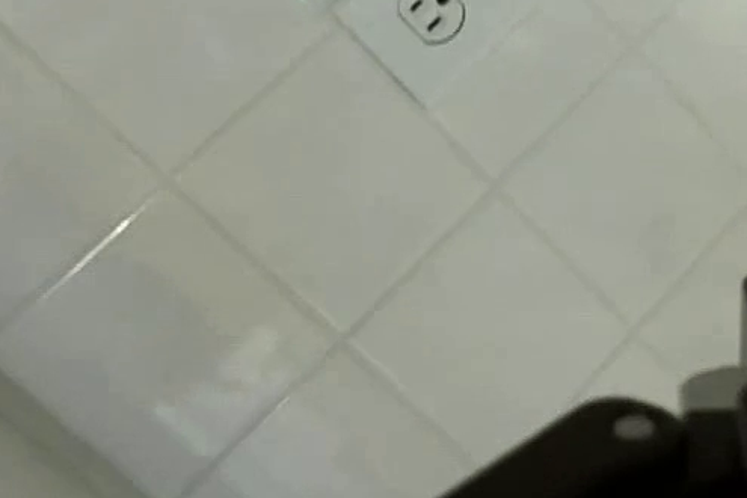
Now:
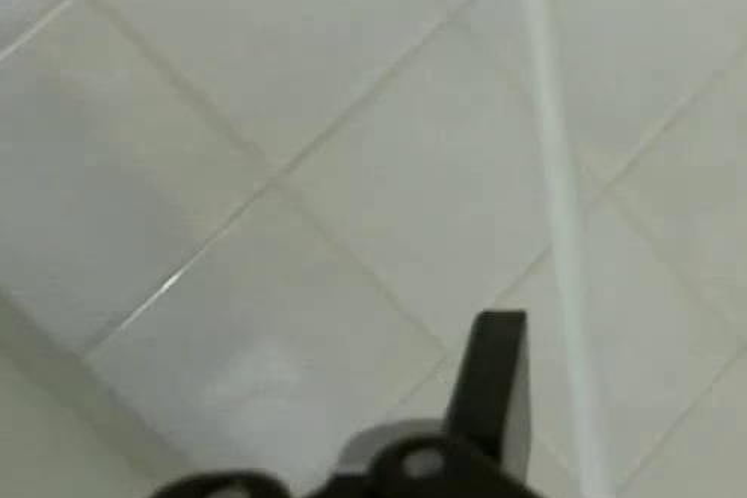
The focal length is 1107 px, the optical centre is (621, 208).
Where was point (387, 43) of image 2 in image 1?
[436, 215]
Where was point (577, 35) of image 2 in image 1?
[604, 196]
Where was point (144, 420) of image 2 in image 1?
out of view
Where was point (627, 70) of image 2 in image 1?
[650, 224]
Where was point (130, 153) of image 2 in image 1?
[213, 329]
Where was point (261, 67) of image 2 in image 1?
[326, 245]
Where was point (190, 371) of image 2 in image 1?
out of view
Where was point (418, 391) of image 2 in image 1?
out of view
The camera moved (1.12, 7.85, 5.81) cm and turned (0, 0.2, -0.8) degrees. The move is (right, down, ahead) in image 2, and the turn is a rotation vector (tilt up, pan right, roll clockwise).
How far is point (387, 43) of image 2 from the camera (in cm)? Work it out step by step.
Match in image 1: (436, 215)
Lens distortion: small
Corrected for the turn = (436, 215) rotated by (0, -0.2, 0.8) degrees = (432, 212)
Parallax in y = 212 - 43 = 169 px
Pixels from centre = 212 - 208 = 4 px
Depth = (focal length * move down - pixels from centre * move ahead) / parallax = (1107 * 7.85 - 4 * 5.81) / 169 = (8689.95 - 23.24) / 169 = 8666.71 / 169 = 51.3 cm
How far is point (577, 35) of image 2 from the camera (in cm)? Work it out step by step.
Match in image 1: (604, 196)
Lens distortion: small
Corrected for the turn = (604, 196) rotated by (0, -0.2, 0.8) degrees = (600, 196)
Parallax in y = 196 - 35 = 161 px
Pixels from centre = 196 - 208 = -12 px
Depth = (focal length * move down - pixels from centre * move ahead) / parallax = (1107 * 7.85 - (-12) * 5.81) / 161 = (8689.95 - (-69.72)) / 161 = 8759.67 / 161 = 54.4 cm
